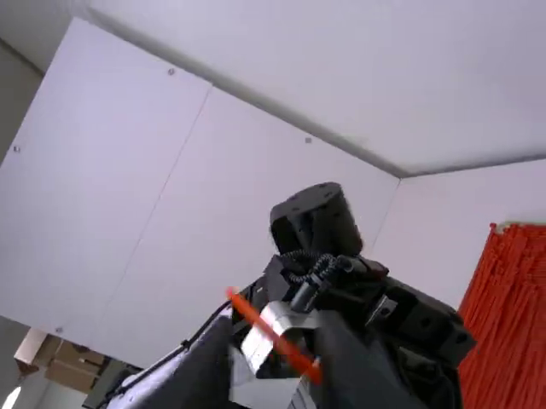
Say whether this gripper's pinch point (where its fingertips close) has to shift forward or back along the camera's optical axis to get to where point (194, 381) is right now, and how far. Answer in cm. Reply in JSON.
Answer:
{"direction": "back", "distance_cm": 3.6}

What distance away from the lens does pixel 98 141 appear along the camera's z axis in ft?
2.860

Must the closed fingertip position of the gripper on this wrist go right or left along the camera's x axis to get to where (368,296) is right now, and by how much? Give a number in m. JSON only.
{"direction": "right", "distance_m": 0.063}

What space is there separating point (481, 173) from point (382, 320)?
603 mm

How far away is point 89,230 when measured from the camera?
0.868 meters

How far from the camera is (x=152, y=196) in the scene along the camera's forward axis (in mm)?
891

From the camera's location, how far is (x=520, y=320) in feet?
1.515

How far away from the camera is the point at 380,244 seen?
0.947m

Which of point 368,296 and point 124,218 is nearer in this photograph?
point 368,296

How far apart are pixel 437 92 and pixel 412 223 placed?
14.39 inches

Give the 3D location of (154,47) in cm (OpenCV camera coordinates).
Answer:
(-34.4, -46.5, 95.7)

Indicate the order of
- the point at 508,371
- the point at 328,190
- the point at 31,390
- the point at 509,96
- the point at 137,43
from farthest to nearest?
the point at 31,390, the point at 137,43, the point at 509,96, the point at 508,371, the point at 328,190

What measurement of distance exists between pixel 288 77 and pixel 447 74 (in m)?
0.365

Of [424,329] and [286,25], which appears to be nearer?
[424,329]

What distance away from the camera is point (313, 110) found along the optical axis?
87.9 cm

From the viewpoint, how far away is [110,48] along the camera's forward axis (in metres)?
0.878

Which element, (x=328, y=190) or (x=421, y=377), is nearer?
(x=421, y=377)

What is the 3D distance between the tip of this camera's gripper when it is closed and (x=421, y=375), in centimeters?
15.7

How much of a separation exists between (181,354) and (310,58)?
572 millimetres

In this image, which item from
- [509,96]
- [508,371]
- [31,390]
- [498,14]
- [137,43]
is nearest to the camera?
[498,14]

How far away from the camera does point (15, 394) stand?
11.285 feet

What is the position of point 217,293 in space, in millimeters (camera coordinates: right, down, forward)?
(-156, 234, 918)

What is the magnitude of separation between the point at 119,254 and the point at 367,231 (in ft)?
2.261

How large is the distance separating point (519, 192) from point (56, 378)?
347.4 centimetres

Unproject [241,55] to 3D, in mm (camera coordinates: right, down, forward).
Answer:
(-75, -357, 779)

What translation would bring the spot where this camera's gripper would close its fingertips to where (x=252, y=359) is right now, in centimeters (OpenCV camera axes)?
(-1.4, 5.3, 9.9)

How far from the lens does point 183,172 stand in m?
0.903
